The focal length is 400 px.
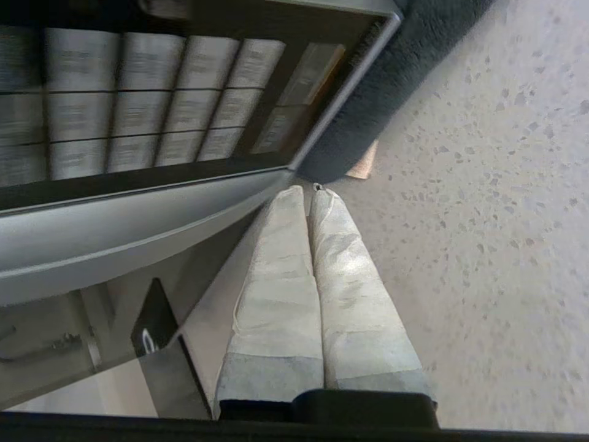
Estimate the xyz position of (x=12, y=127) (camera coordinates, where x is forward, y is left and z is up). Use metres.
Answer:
(0.109, 0.082, 0.027)

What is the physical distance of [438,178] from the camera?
7.78 inches

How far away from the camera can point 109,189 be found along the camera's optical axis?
15.7 centimetres

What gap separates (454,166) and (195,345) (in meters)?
0.392

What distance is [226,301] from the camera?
1.290 feet

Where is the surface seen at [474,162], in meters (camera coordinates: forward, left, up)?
(0.182, -0.080, 0.026)

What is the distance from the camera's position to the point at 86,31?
0.340 ft

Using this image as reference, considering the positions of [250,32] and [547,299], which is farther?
[547,299]

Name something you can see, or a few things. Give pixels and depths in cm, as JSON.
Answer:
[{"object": "curved silver strip", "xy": [56, 245], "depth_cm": 14.6}, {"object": "button panel", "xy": [149, 116], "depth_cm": 14.1}]

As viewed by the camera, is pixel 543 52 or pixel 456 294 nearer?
pixel 543 52

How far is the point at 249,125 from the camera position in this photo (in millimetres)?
179

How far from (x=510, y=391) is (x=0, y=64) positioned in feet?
0.770

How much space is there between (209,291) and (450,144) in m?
0.297

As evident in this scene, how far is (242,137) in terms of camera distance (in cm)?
18.5

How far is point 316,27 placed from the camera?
150mm

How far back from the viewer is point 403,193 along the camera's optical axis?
21.4 cm

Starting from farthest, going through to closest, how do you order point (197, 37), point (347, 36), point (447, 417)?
point (447, 417)
point (347, 36)
point (197, 37)

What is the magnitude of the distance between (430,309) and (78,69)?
0.194 metres
